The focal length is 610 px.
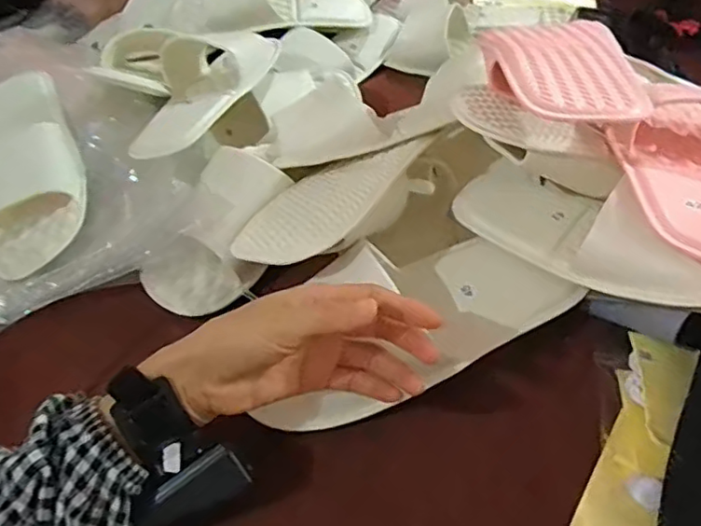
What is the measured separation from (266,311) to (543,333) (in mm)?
229

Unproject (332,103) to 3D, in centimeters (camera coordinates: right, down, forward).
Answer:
(-1.5, -13.1, 50.5)

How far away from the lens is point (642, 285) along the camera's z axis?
0.40 m

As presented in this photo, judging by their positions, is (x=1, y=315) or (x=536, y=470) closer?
(x=536, y=470)

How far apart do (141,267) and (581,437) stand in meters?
0.35

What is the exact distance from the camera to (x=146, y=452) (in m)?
0.35

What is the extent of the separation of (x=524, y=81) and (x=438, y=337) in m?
0.18

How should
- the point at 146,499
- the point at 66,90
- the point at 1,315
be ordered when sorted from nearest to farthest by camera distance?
1. the point at 146,499
2. the point at 1,315
3. the point at 66,90

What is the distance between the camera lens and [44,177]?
0.57 metres

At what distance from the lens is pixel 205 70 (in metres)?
0.67

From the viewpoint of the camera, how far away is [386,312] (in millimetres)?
372

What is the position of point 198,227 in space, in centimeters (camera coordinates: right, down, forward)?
(-12.2, -2.9, 49.2)

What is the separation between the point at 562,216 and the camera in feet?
1.55

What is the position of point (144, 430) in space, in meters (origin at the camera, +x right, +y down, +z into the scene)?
(-0.117, 0.095, 0.347)

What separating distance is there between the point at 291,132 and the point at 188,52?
7.68 inches

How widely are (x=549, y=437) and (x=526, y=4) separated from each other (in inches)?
26.81

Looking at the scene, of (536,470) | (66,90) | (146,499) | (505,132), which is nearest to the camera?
(146,499)

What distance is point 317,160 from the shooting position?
499mm

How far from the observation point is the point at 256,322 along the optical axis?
1.149 ft

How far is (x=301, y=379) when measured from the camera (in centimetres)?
39.1

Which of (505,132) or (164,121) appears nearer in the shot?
(505,132)

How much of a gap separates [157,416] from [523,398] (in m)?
0.25

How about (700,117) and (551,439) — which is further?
(700,117)
